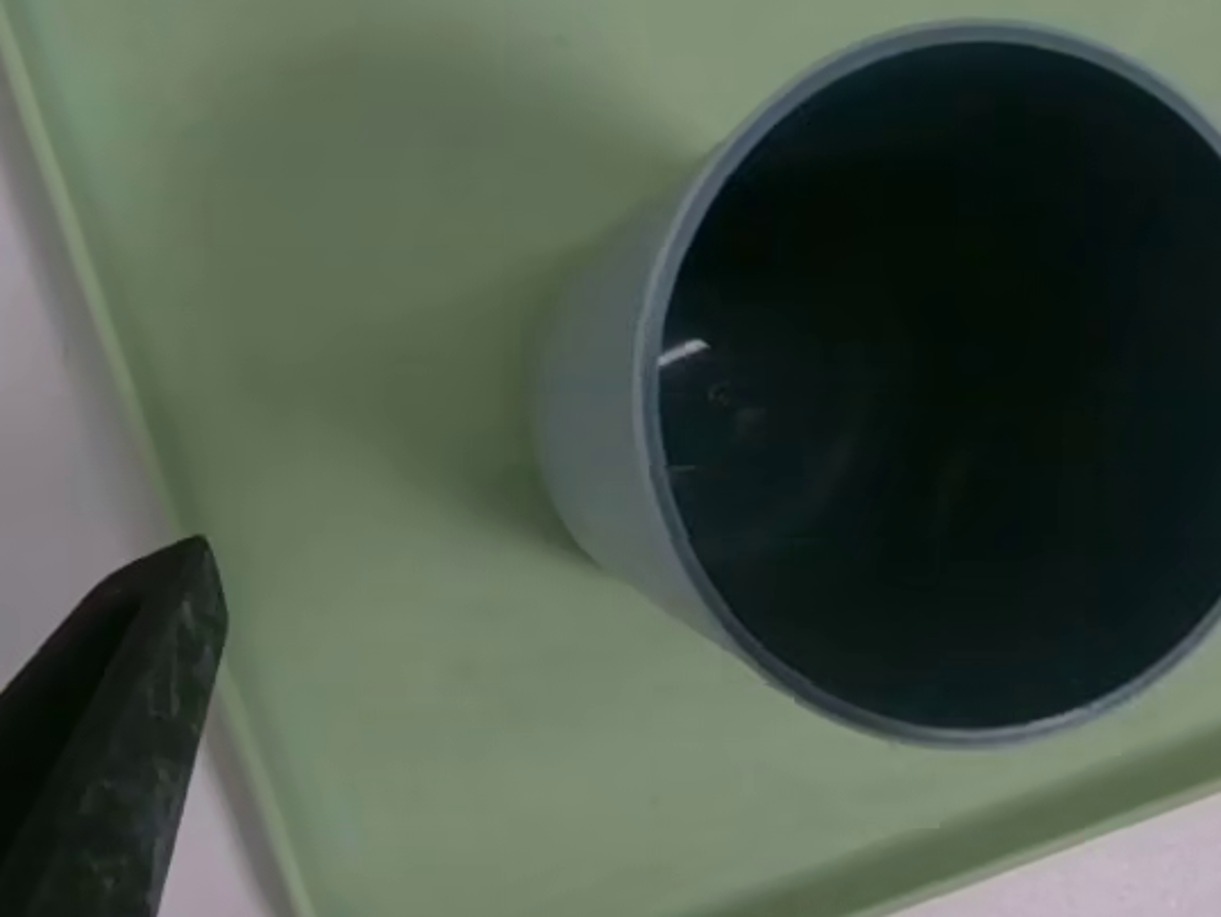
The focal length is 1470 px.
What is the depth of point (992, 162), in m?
0.175
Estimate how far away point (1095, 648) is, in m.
0.159
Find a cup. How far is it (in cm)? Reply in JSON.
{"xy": [927, 348], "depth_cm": 22.3}
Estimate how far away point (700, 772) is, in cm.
25.3
